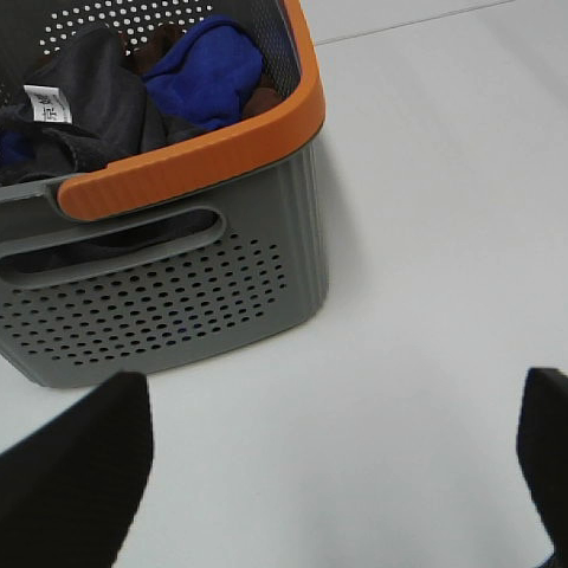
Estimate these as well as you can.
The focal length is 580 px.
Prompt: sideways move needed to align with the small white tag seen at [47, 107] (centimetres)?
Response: left by 20.1 cm

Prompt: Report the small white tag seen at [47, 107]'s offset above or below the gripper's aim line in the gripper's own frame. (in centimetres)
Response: up by 2.3 cm

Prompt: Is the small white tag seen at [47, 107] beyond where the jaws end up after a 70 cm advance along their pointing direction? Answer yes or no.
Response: no

